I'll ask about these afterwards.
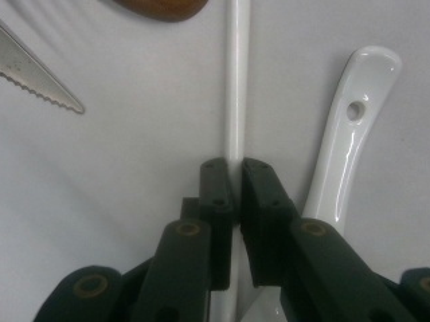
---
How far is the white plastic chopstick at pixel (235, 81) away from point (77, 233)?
3.3in
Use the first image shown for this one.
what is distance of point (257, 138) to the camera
4.2in
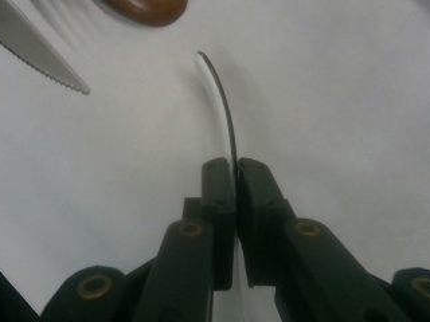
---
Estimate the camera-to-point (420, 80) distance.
4.9in
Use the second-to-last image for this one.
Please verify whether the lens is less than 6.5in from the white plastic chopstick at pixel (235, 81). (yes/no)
yes
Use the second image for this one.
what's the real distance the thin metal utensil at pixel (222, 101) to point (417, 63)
3.3in
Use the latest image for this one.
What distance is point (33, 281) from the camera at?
5.4in
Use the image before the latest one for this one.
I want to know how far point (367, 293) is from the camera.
2.0in
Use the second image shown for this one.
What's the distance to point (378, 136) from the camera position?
5.0in
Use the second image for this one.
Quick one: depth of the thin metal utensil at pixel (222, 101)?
5.2in
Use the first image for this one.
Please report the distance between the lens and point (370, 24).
3.9in
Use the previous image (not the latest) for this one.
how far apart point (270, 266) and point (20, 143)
3.9in
